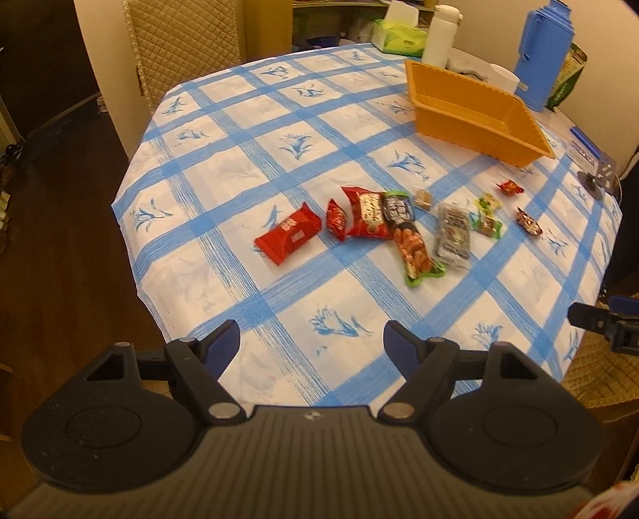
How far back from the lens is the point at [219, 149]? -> 39.2 centimeters
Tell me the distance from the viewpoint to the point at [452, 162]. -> 41.0 centimeters
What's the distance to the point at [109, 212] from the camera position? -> 126.6 centimeters
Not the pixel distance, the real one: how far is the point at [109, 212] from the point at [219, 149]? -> 126.6 centimeters
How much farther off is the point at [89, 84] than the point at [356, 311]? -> 152.0 centimeters
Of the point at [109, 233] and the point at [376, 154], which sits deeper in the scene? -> The point at [109, 233]
